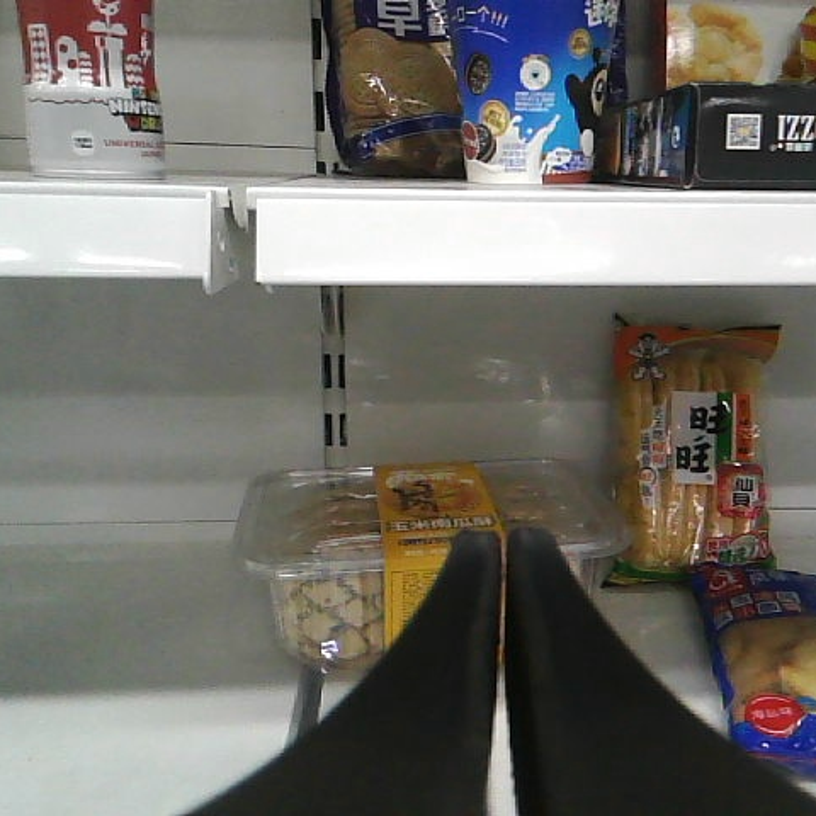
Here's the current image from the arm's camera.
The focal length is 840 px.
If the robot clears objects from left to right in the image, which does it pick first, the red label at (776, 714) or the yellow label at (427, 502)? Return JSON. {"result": "the yellow label"}
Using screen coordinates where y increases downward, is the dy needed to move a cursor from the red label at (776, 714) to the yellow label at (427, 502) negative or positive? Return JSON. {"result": "negative"}
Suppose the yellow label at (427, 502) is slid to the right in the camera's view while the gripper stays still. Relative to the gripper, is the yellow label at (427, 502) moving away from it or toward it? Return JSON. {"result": "toward it"}
